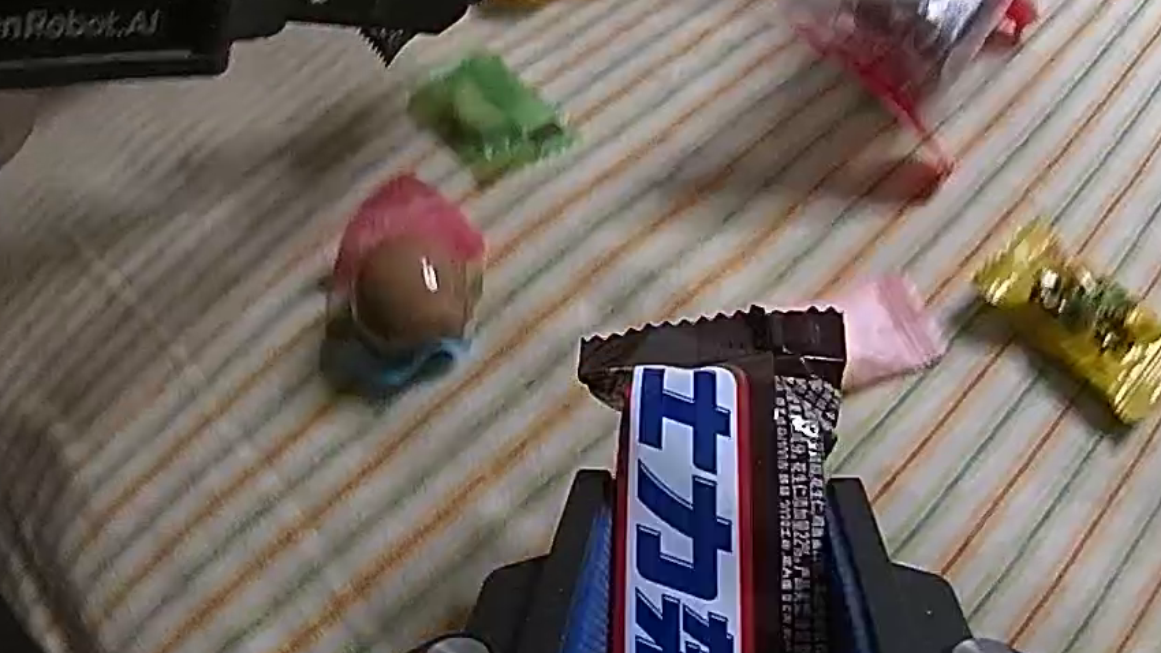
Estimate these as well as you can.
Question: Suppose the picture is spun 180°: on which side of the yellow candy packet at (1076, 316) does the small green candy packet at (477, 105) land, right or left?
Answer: right

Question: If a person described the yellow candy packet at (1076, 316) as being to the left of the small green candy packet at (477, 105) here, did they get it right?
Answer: no

